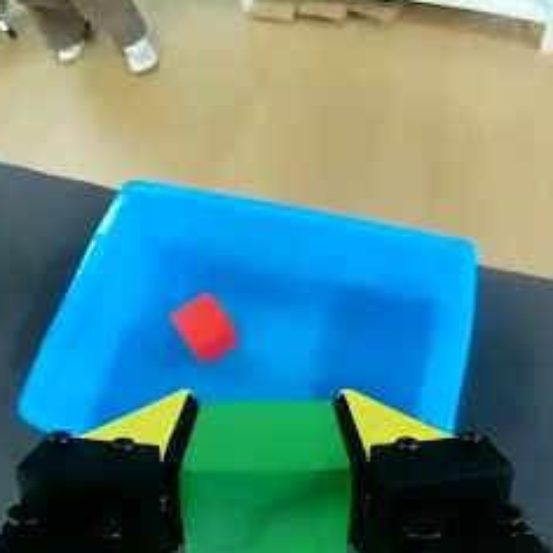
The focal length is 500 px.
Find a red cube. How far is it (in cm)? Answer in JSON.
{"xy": [202, 324], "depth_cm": 29.9}
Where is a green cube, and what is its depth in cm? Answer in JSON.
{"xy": [265, 476], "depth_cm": 8.4}
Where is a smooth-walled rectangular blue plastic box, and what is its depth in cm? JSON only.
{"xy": [338, 305], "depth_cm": 32.6}
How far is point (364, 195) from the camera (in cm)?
124.5
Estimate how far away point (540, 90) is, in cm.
136.4
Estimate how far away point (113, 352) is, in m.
0.32
